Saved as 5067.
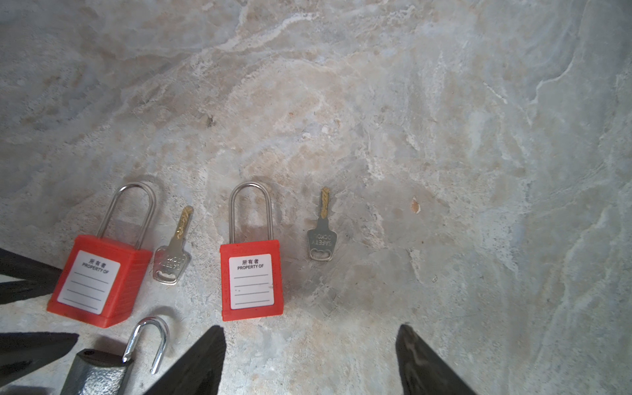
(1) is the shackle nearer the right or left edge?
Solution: Left
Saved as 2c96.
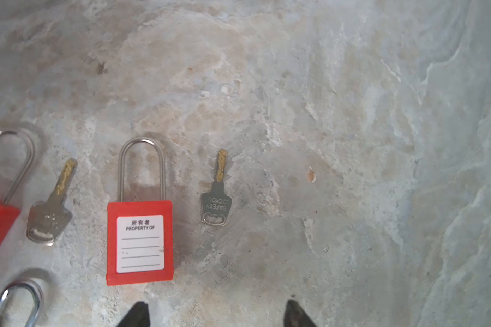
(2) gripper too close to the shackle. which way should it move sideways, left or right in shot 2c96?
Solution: Right
